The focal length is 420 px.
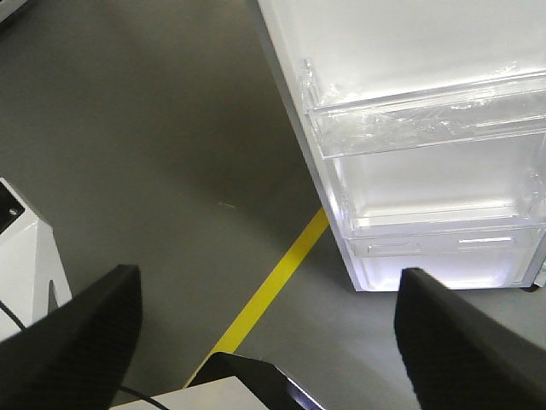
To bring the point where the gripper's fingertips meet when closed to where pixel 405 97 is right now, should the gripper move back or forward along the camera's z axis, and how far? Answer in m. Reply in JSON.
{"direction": "forward", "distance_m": 0.274}

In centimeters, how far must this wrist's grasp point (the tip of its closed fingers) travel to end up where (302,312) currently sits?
99.5

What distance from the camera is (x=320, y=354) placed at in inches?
39.53

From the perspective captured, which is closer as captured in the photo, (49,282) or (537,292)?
(49,282)

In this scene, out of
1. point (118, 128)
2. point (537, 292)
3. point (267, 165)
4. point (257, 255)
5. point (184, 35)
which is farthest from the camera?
point (184, 35)

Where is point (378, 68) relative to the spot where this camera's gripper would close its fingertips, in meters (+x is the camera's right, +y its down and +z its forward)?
(0.114, -0.160, 0.330)

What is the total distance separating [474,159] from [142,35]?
76.81 inches

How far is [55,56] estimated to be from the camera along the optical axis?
2262 millimetres

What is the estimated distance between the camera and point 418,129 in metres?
0.424

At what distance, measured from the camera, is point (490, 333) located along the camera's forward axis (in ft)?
0.277

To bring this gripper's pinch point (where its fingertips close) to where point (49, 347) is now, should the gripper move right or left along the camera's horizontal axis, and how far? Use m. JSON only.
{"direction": "left", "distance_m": 0.041}

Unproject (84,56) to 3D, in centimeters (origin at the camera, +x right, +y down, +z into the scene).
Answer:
(-94.8, -68.4, 217.3)

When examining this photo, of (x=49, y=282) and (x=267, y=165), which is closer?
(x=49, y=282)

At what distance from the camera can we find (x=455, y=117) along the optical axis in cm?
40.9

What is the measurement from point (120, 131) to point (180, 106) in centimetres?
26.6

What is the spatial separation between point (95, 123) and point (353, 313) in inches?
53.51

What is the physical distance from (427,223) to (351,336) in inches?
18.66

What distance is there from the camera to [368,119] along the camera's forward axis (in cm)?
41.3

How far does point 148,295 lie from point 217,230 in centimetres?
27.3

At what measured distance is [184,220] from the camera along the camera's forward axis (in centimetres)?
136.1

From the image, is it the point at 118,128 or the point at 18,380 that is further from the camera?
the point at 118,128

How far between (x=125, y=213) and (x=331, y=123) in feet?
3.895

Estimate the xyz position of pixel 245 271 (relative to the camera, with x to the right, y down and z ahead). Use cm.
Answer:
(-7.3, 22.6, 118.8)

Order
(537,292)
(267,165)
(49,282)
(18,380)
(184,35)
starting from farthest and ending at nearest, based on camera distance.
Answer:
(184,35)
(267,165)
(537,292)
(49,282)
(18,380)

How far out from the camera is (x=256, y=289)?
1145 mm

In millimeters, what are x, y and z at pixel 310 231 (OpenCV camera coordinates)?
(113, 116, 1196)

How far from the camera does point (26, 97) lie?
2.103m
